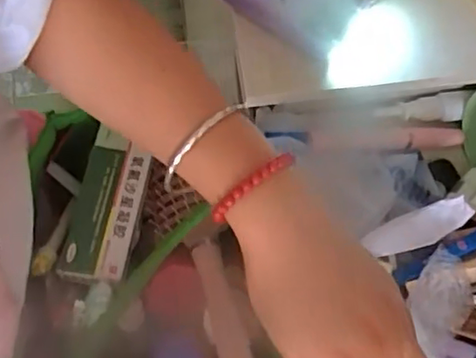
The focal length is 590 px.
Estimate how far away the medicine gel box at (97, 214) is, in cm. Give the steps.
Edge pixels: (125, 139), (86, 284)
Real span ≈ 11.0 cm
Apparent span = √((125 - 86)² + (284 - 139)²) = 150 px
Distance from the camera = focal length × real span / apparent span = 590 × 11.0 / 150 = 43.3 cm
